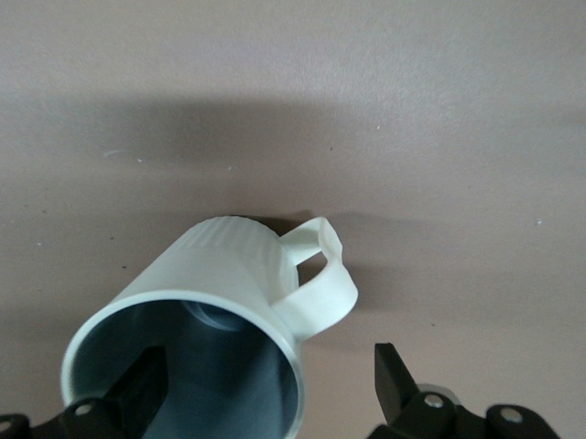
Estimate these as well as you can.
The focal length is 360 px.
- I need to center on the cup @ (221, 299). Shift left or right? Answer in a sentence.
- Relative to the gripper, the cup is on the left.
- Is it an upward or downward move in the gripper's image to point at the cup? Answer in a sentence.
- To point straight at the cup, the robot's hand shifts in its camera picture up.
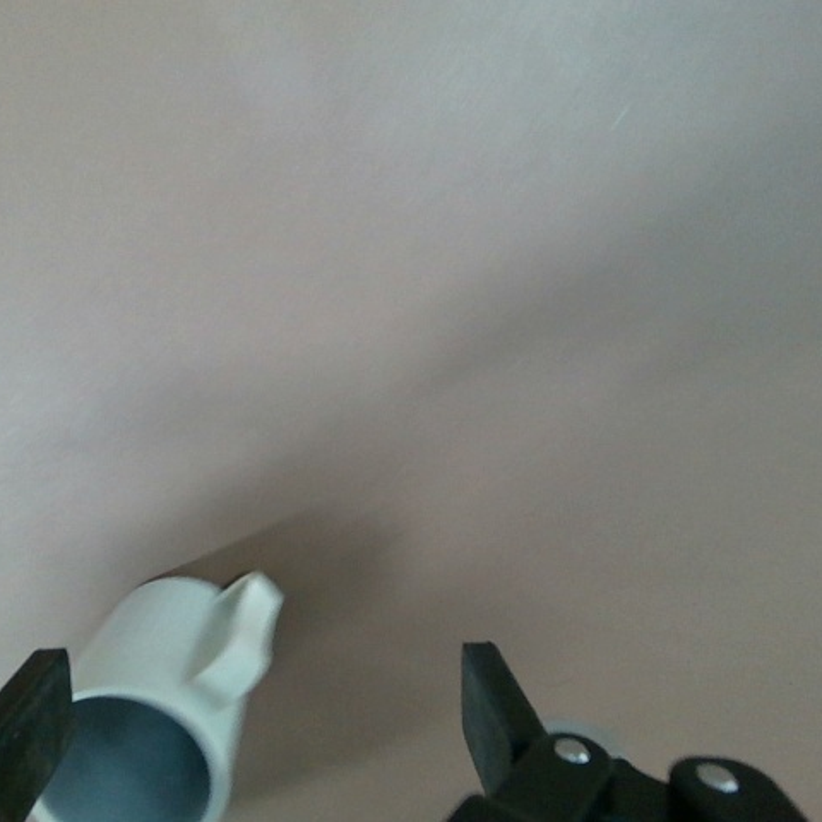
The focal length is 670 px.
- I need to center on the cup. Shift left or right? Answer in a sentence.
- Relative to the gripper, the cup is on the left.
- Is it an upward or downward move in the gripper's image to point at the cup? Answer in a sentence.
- To point straight at the cup, the robot's hand shifts in its camera picture down.
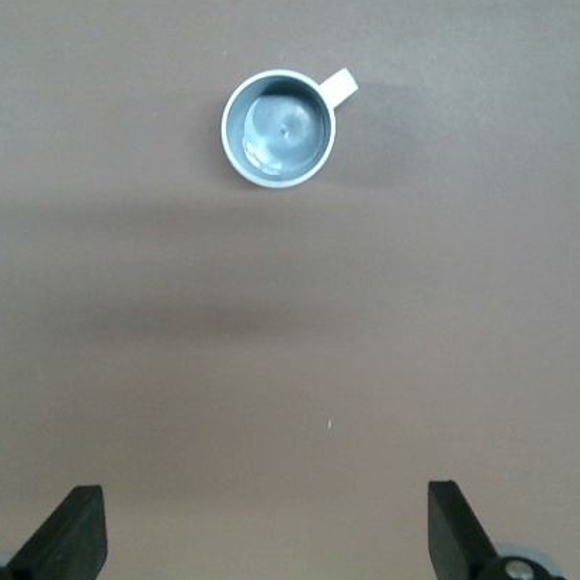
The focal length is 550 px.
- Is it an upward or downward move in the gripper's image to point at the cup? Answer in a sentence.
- To point straight at the cup, the robot's hand shifts in its camera picture up.
